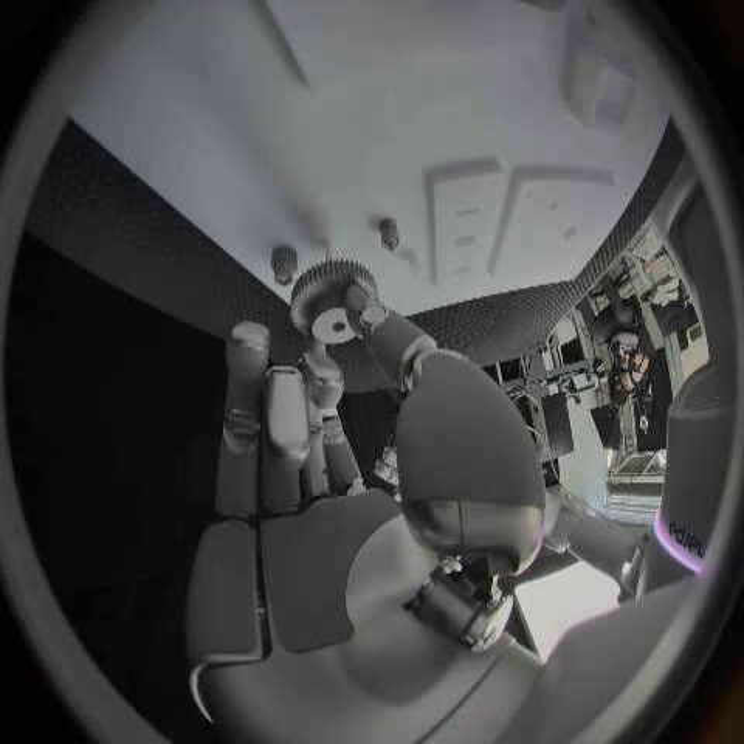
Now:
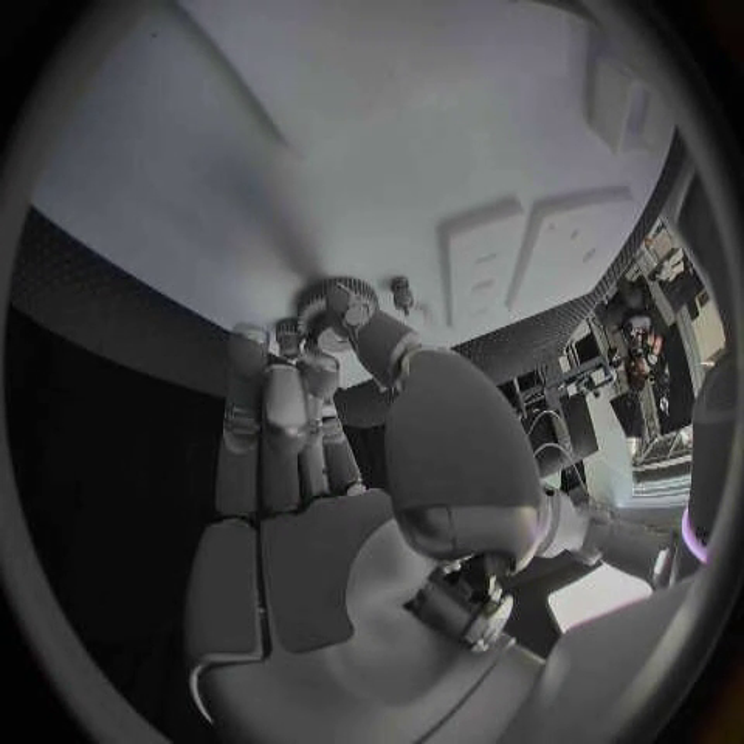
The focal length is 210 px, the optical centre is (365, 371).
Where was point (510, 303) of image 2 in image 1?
[492, 269]
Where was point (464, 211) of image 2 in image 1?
[448, 164]
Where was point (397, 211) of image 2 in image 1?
[389, 155]
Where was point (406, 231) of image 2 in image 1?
[396, 175]
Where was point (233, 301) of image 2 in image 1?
[235, 223]
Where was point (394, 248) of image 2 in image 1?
[385, 189]
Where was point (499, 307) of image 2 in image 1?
[482, 271]
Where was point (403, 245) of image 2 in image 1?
[393, 188]
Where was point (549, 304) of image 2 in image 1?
[532, 281]
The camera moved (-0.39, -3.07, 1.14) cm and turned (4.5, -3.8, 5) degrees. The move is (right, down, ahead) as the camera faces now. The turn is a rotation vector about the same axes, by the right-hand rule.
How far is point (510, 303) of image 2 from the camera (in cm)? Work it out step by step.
Same point in image 1: (492, 269)
Lens distortion: too large to triangulate
Depth: about 17.7 cm
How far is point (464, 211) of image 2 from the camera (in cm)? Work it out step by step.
Same point in image 1: (448, 164)
Lens distortion: too large to triangulate
Depth: about 9.6 cm
